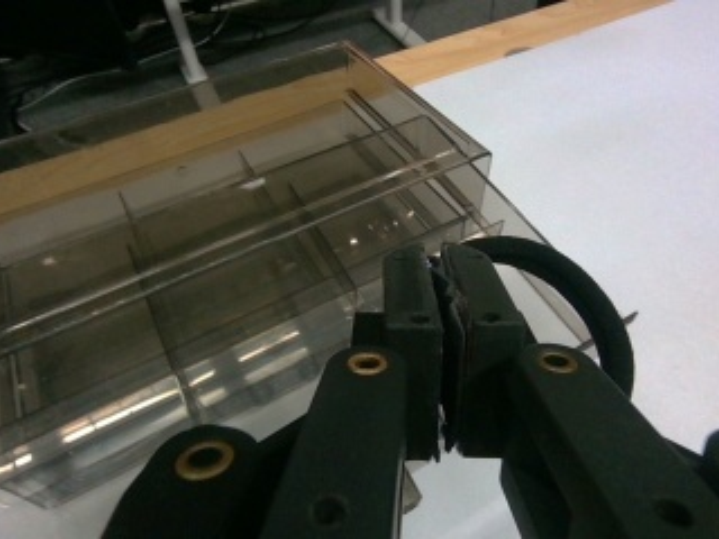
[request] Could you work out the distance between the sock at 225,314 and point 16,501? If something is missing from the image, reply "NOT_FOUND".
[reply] NOT_FOUND
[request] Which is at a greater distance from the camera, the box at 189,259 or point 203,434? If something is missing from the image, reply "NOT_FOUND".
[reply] The box at 189,259.
